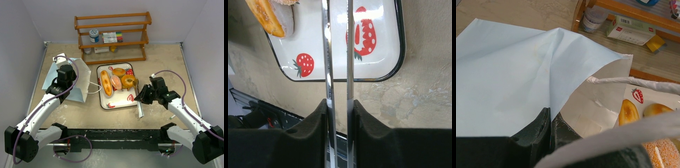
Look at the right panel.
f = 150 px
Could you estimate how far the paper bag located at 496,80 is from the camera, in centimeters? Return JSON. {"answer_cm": 23.7}
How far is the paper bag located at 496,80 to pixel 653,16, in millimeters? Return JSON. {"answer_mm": 314}
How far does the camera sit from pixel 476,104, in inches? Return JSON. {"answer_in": 9.2}
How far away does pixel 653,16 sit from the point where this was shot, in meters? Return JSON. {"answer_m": 0.301}
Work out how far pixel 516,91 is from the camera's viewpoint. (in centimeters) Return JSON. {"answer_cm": 23.1}
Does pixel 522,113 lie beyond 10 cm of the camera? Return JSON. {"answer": true}
